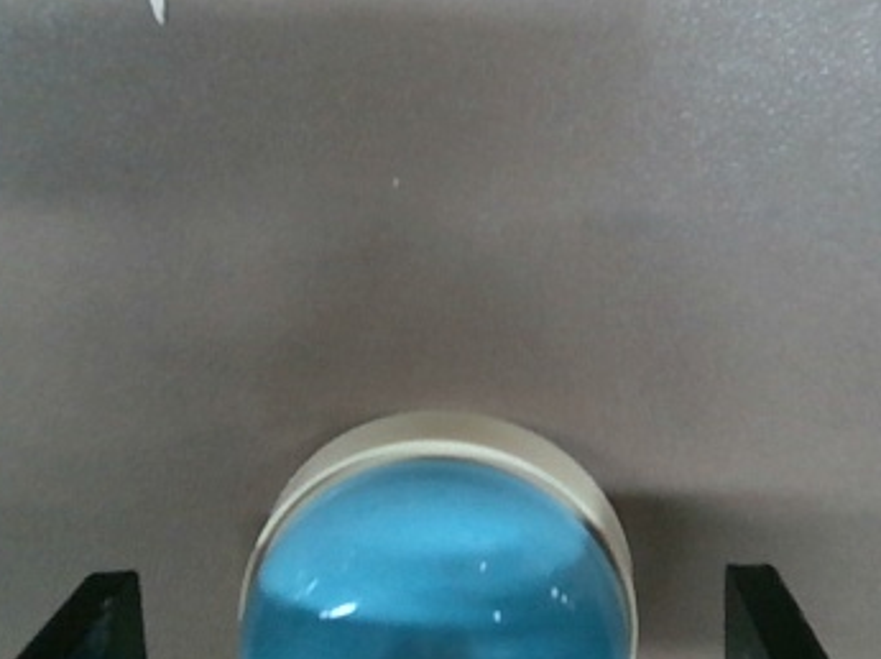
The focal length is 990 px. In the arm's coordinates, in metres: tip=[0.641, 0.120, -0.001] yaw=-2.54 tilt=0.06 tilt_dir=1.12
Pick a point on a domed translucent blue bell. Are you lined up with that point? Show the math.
Domed translucent blue bell: at (437, 642)
Spot straight below the gripper: (434, 586)
Offset right in the picture ≈ 0.004 m
Offset up in the picture ≈ 0.009 m, ignoring height (the point only appears below the landing spot because of the viewpoint)
Picture right, in the arm's axes = (cos(yaw), sin(yaw)) = (cos(-2.54), sin(-2.54)) = (-0.824, -0.566)
Picture up, in the arm's axes = (-sin(yaw), cos(yaw)) = (0.566, -0.824)
Move = offset right × picture right + offset up × picture up = 0.004 × (-0.824, -0.566) + 0.009 × (0.566, -0.824) = (0.002, -0.010) m
New position = tip + move = (0.641, 0.120) + (0.002, -0.010) = (0.643, 0.110) m
Distance to move = √(0.002² + (-0.010)²) = 0.010 m
Lined up (within 0.02 m)? 0.010 < 0.02, so yes
